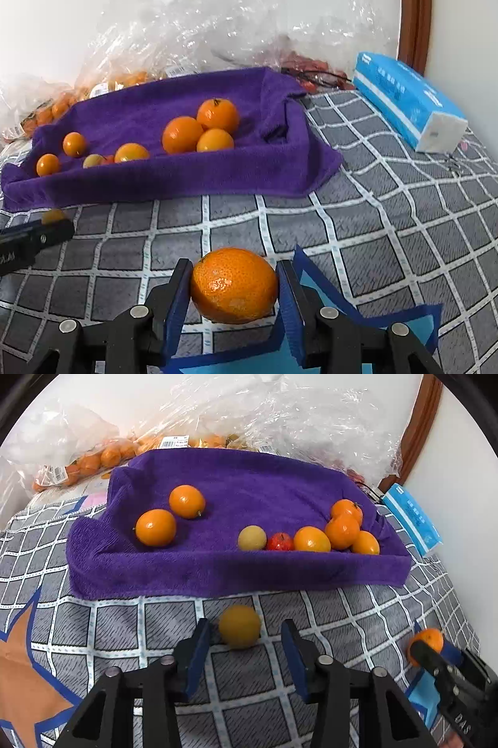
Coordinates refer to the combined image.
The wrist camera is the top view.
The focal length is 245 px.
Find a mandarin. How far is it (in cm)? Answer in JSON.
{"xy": [234, 284], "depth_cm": 9.8}
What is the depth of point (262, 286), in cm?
10.0
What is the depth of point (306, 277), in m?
0.14
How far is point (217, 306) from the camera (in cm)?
9.8
